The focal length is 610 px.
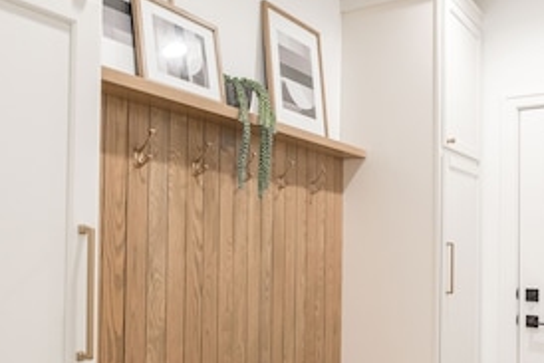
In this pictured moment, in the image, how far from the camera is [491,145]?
3.20m

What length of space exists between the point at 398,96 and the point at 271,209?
2.93 feet

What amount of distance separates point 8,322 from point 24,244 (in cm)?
13

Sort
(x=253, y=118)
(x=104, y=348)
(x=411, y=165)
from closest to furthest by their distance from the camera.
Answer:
(x=104, y=348) < (x=253, y=118) < (x=411, y=165)

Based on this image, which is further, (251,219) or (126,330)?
(251,219)

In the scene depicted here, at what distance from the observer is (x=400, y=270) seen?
2.77 metres

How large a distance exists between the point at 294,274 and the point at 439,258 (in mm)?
669

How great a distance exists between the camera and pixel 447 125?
9.15ft

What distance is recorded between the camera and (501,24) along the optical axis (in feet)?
10.6

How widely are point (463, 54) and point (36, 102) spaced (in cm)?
241

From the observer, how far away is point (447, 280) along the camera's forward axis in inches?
108

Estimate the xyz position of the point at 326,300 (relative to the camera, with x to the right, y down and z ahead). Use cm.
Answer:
(26, 57, 281)

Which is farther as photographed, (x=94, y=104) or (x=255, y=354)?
(x=255, y=354)

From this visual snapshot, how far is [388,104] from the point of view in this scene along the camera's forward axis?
2.90 metres

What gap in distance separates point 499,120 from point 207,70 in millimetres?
1762

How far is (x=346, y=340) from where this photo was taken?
9.48 feet

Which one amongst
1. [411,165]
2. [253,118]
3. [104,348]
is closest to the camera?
[104,348]

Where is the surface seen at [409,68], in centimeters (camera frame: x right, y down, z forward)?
(66, -53, 285)

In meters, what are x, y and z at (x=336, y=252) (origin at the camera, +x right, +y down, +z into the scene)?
(0.32, 0.35, 2.90)

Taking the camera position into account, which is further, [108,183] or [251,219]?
[251,219]

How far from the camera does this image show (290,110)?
2.59 m

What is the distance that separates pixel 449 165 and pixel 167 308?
150cm

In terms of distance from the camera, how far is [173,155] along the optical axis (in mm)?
2047
